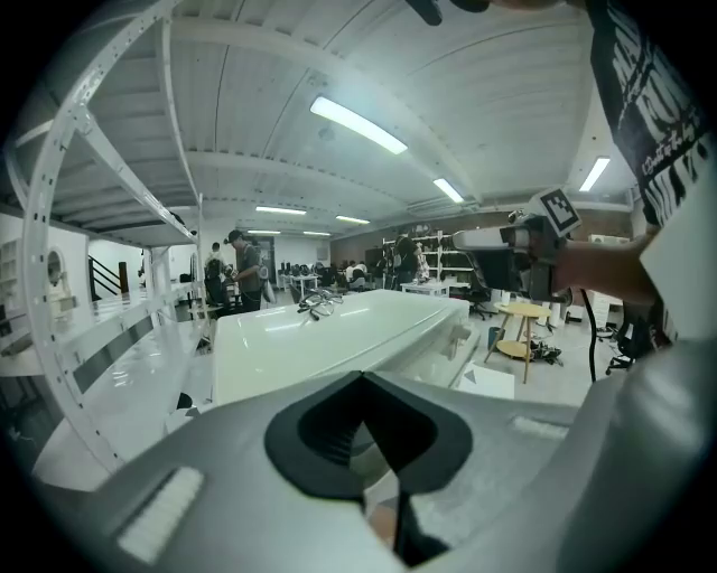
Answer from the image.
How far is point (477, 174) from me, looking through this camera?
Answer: Approximately 244.8 centimetres.
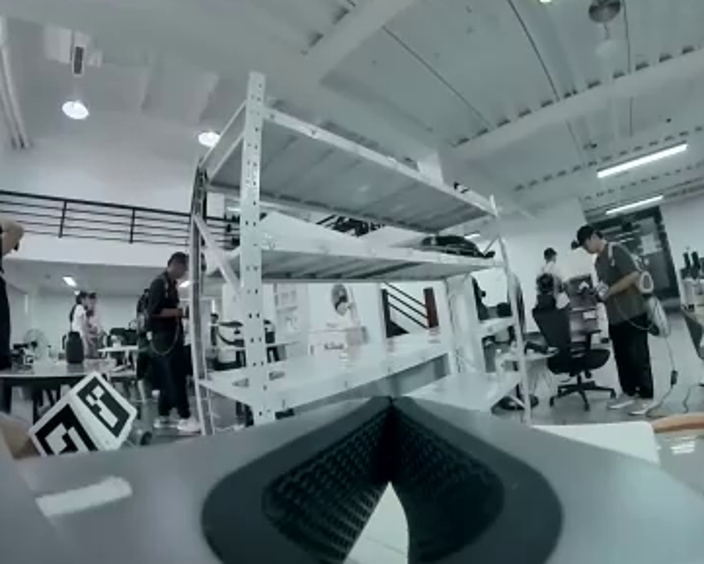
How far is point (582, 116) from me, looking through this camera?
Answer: Approximately 201.5 centimetres.
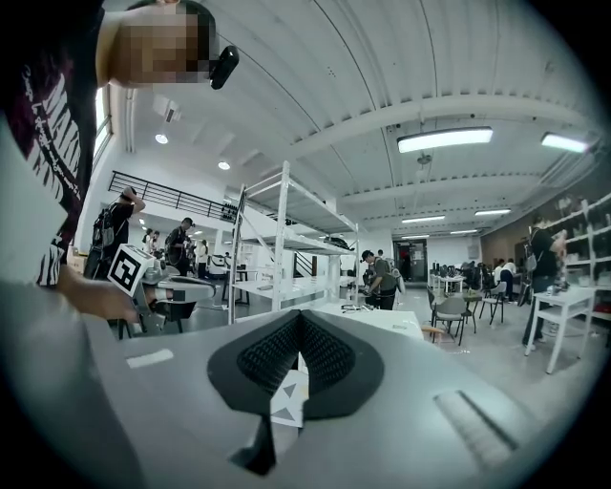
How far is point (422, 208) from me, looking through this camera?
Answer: Approximately 355.7 centimetres.
